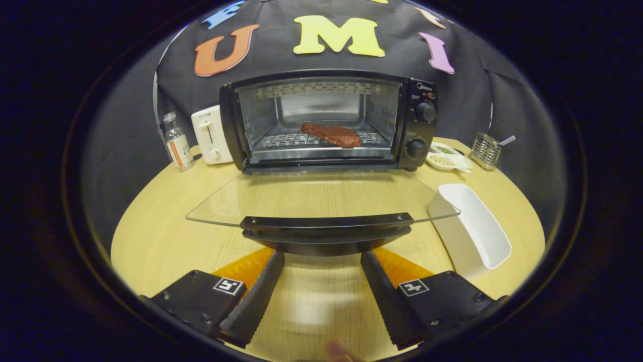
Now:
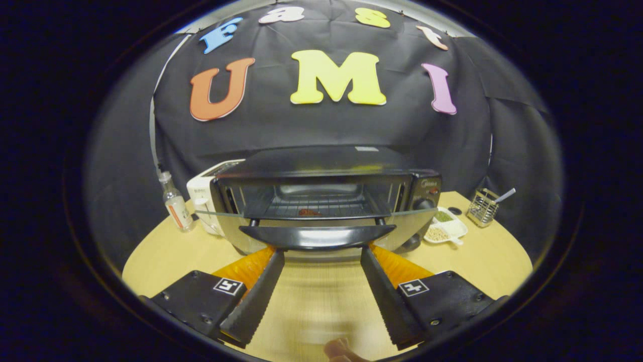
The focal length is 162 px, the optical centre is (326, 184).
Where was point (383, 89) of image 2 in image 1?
[381, 46]
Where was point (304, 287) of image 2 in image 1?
[306, 196]
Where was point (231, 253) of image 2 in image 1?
[229, 177]
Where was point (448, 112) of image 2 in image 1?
[446, 71]
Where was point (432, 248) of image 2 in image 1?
[438, 173]
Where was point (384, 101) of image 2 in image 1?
[382, 54]
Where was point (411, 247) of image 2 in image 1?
[417, 153]
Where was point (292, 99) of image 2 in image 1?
[295, 50]
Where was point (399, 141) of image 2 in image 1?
hidden
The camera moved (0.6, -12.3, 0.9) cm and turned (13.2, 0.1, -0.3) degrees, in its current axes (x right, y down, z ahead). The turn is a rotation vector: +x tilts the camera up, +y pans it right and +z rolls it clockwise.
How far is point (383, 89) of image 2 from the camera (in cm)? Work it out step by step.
In image 1: (381, 46)
Lens distortion: too large to triangulate
Estimated depth ≈ 48.3 cm
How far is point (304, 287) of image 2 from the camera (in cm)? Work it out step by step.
In image 1: (306, 196)
Lens distortion: too large to triangulate
Estimated depth ≈ 21.5 cm
